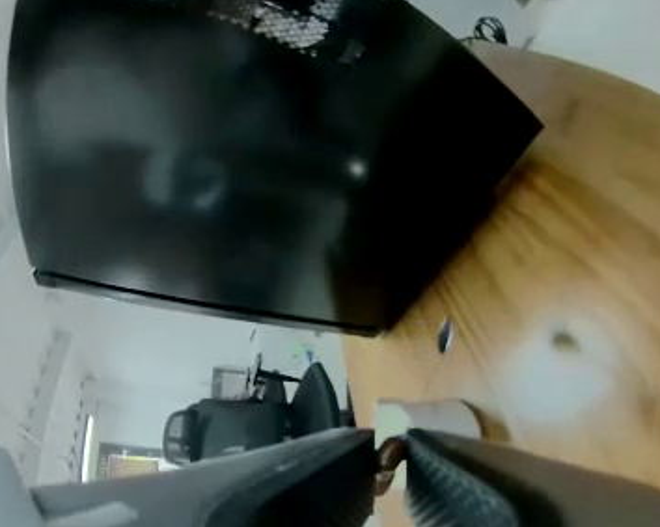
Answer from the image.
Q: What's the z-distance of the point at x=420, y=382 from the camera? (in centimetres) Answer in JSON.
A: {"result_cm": 33.2}
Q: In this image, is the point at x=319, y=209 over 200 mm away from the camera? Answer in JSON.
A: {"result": true}
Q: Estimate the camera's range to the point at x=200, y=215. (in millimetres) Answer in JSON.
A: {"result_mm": 260}
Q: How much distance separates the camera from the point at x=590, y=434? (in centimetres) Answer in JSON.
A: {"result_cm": 13.2}
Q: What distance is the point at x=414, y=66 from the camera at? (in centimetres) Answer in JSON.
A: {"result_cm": 19.4}
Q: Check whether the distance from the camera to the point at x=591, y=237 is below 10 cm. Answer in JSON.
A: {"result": false}
